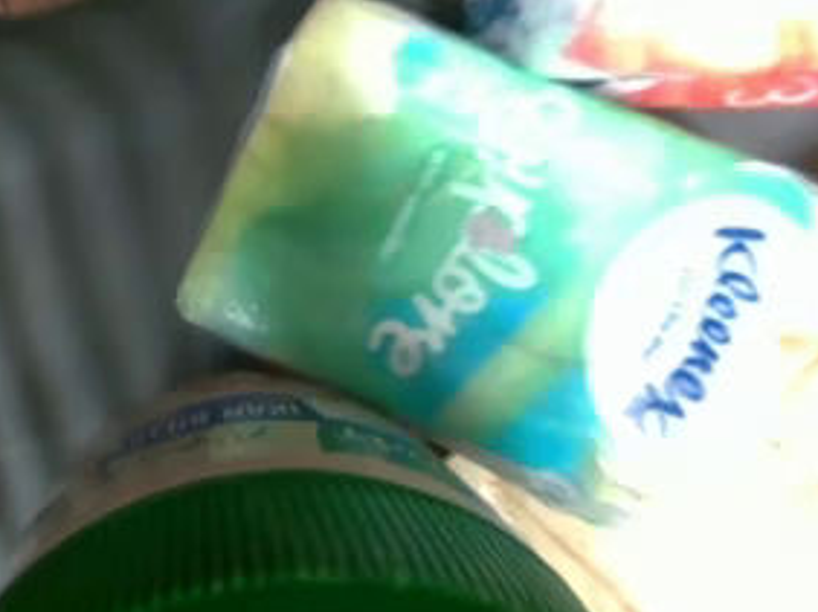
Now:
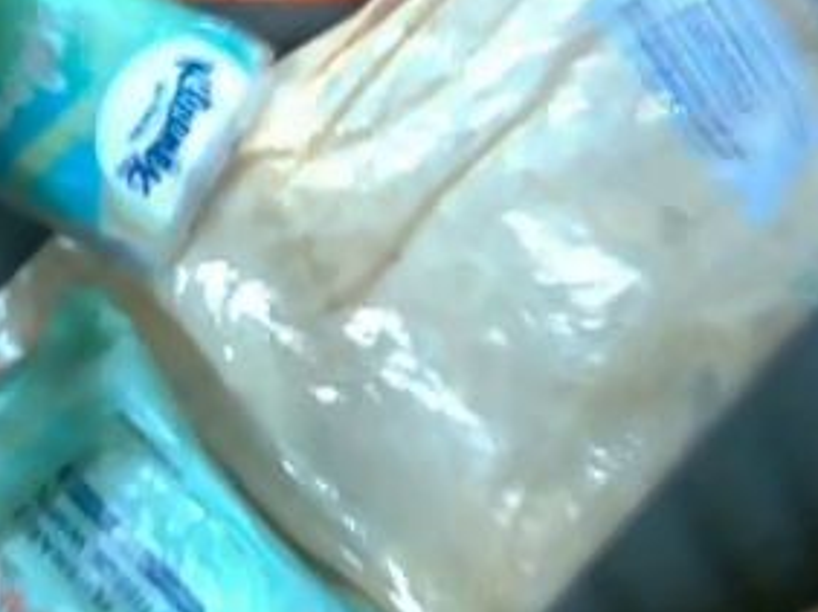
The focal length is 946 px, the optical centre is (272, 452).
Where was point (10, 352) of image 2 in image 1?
hidden
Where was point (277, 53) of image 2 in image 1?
[798, 158]
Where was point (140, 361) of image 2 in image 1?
out of view
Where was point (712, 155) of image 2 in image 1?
out of view
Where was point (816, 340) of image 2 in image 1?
out of view
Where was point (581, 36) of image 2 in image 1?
out of view
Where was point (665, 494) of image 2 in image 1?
out of view
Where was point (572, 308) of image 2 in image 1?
out of view
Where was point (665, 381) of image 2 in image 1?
out of view
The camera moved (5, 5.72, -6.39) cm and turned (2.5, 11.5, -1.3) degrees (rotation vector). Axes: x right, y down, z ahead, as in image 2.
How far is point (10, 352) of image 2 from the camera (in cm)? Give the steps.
In image 1: hidden, so can't triangulate
Estimated depth ~ 21.9 cm
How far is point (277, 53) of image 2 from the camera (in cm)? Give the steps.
In image 1: (798, 158)
Lens distortion: small
Corrected for the turn = (798, 158) rotated by (-2.5, -11.5, 1.3) degrees = (572, 234)
Disparity in x = 572 - 277 = 295 px
Pixels from centre = 572 - 272 = 300 px
Depth = (focal length * move right - pixels from centre * move ahead) / disparity = (946 * 5 - 300 * (-6.39)) / 295 = (4730 - (-1917)) / 295 = 6647 / 295 = 22.5 cm
